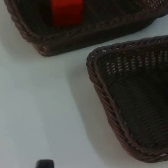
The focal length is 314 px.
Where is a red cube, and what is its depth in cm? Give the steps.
Pixel: (66, 4)
Endpoints: (51, 6), (82, 4)
Size in the image = sqrt((82 - 51)^2 + (6 - 4)^2) = 31 px
Actual size ≈ 5.3 cm
Depth = focal length * actual size / size in the image = 314 * 5.3 / 31 = 53.7 cm
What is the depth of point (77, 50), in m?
0.568
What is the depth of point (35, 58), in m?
0.553
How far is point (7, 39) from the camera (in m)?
0.577
